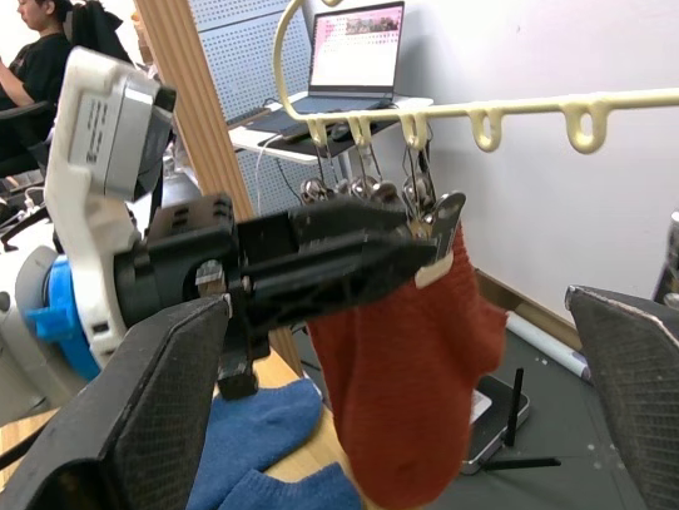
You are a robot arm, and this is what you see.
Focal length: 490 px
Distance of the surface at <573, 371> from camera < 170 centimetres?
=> Yes.
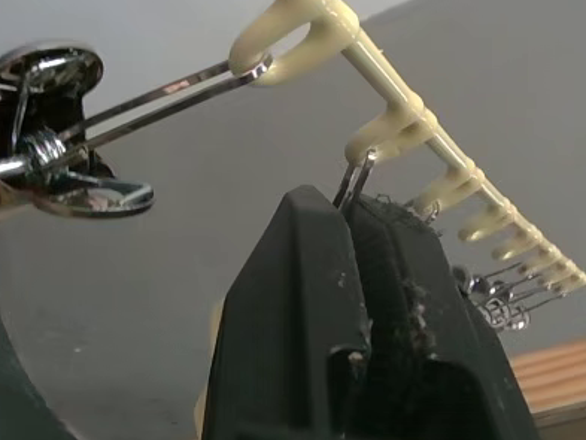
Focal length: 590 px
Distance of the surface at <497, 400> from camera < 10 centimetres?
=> Yes.
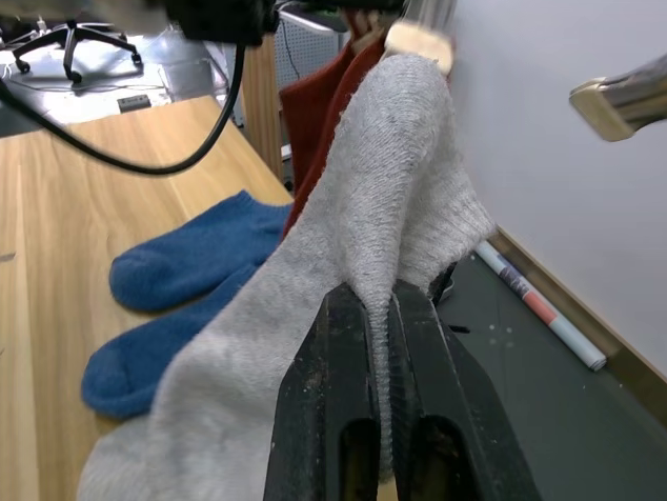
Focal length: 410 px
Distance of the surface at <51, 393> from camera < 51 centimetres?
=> Yes.
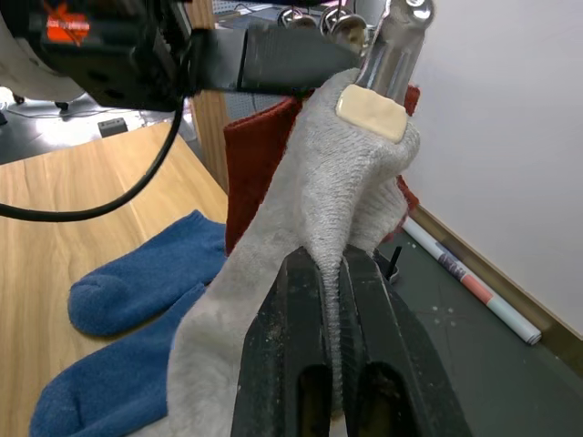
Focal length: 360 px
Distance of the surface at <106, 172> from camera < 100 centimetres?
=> Yes.
